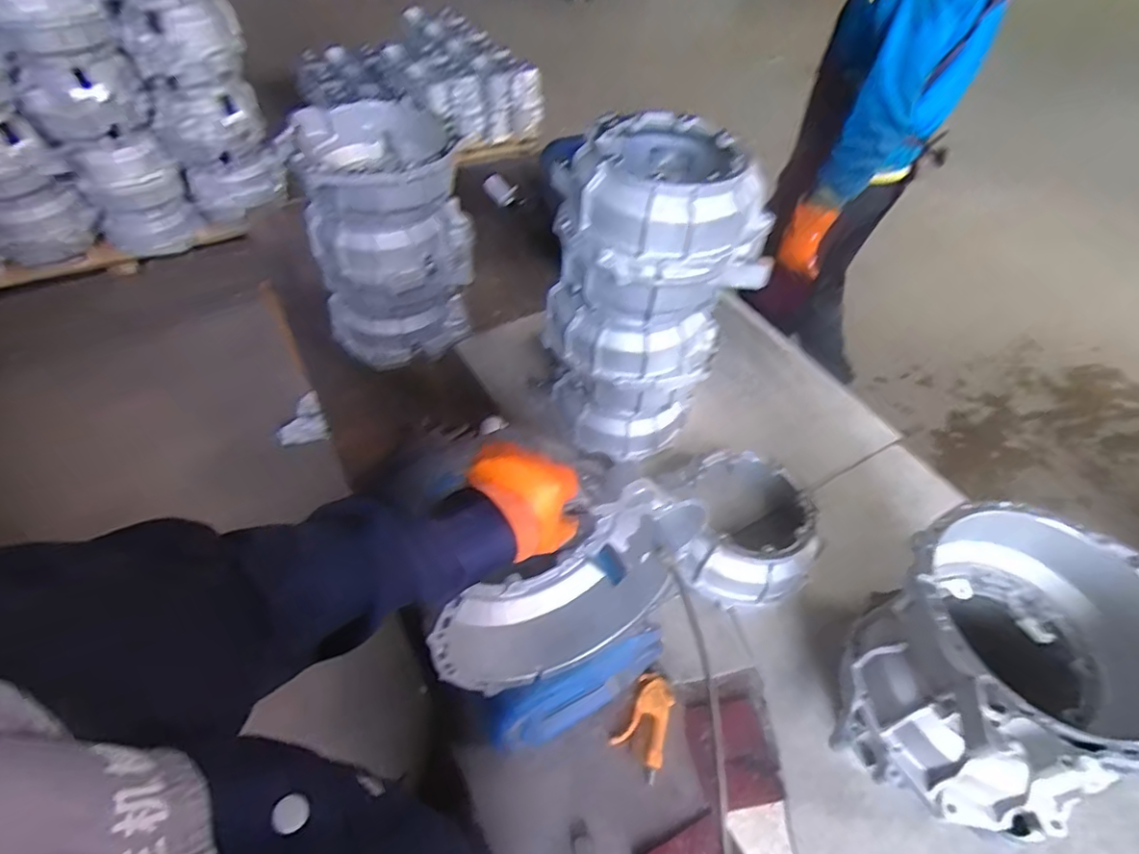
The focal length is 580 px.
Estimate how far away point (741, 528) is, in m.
1.08
